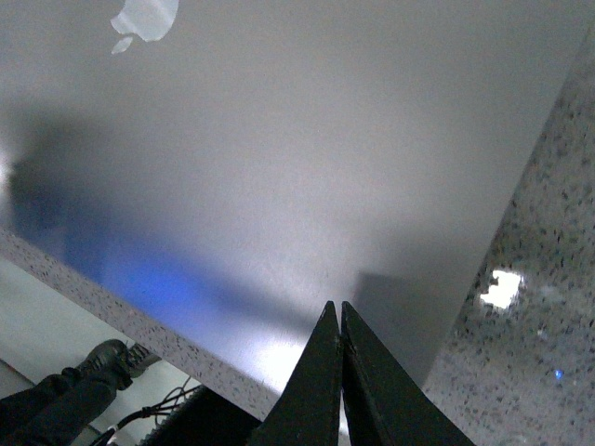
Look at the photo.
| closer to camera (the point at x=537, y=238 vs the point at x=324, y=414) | The point at x=324, y=414 |
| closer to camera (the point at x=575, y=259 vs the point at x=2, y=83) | The point at x=575, y=259 |
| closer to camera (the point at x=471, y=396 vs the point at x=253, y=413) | The point at x=471, y=396 |
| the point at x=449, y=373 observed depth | 163 mm |
